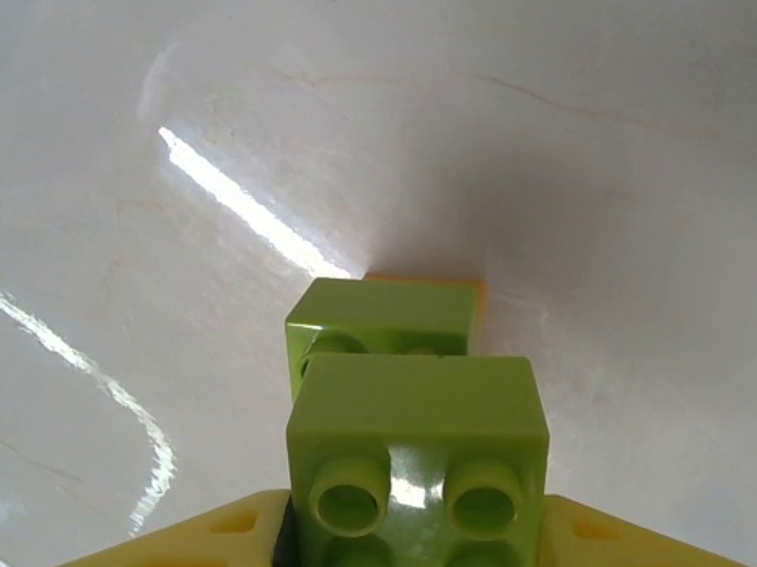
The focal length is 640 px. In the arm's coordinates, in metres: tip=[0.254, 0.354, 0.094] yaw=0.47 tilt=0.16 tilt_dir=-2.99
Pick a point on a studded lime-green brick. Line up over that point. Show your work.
Studded lime-green brick: at (417, 465)
Going straight down, the gripper lands at: (414, 522)
Offset right in the picture ≈ 0.001 m
Offset up in the picture ≈ 0.017 m
Picture right, in the arm's axes = (cos(yaw), sin(yaw)) = (cos(0.47), sin(0.47)) = (0.892, 0.453)
Picture up, in the arm's axes = (-sin(yaw), cos(yaw)) = (-0.453, 0.892)
Move = offset right · picture right + offset up · picture up = 0.001 · (0.892, 0.453) + 0.017 · (-0.453, 0.892) = (-0.007, 0.016) m
New position = tip + move = (0.254, 0.354) + (-0.007, 0.016) = (0.247, 0.370) m
Length of the move = √((-0.007)² + 0.016²) = 0.017 m
Already lined up (within 0.02 m)? 0.017 < 0.02, so yes
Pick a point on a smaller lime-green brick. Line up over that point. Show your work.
Smaller lime-green brick: at (381, 323)
Going straight down, the gripper lands at: (414, 522)
Offset right in the picture ≈ -0.011 m
Offset up in the picture ≈ 0.017 m
Picture right, in the arm's axes = (cos(yaw), sin(yaw)) = (cos(0.47), sin(0.47)) = (0.892, 0.453)
Picture up, in the arm's axes = (-sin(yaw), cos(yaw)) = (-0.453, 0.892)
Move = offset right · picture right + offset up · picture up = -0.011 · (0.892, 0.453) + 0.017 · (-0.453, 0.892) = (-0.018, 0.010) m
New position = tip + move = (0.254, 0.354) + (-0.018, 0.010) = (0.236, 0.364) m
Length of the move = √((-0.018)² + 0.010²) = 0.021 m
Already lined up (within 0.02 m)? 0.021 ≥ 0.02, so no
